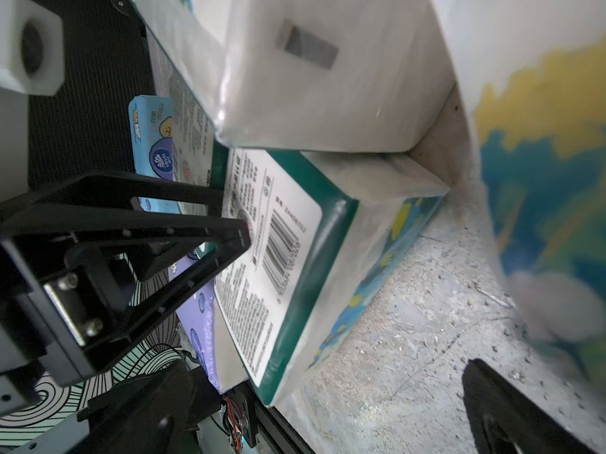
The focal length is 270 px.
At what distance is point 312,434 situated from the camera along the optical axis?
232 millimetres

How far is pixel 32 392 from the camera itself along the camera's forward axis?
12.4 centimetres

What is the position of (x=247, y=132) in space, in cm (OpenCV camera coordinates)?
(-1.3, -2.2, 6.8)

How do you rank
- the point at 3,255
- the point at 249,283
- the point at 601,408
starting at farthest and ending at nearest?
the point at 249,283
the point at 3,255
the point at 601,408

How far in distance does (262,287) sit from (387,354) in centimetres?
8.0

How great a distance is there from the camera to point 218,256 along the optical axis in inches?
5.69

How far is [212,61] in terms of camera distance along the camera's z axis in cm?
6.5

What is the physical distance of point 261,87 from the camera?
0.064 m

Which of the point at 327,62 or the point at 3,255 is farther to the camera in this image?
the point at 3,255

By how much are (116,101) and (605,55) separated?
1.816 ft

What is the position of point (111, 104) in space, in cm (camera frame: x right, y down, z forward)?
(-29.6, -17.8, 44.2)

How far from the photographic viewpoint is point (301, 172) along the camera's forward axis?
0.097 metres

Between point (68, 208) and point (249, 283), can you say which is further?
point (249, 283)

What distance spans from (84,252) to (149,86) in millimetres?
453

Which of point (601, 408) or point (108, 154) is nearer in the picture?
point (601, 408)

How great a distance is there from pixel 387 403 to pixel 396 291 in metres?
0.066

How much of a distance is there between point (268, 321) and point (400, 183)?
0.085 meters

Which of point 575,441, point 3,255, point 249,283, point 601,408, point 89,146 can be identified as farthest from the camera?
point 89,146

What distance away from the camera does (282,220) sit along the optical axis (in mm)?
110

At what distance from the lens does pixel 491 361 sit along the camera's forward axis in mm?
109

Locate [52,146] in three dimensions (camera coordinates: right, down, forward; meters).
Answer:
(-0.351, -0.106, 0.408)

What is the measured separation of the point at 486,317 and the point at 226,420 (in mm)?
416

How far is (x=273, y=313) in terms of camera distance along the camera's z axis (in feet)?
0.424
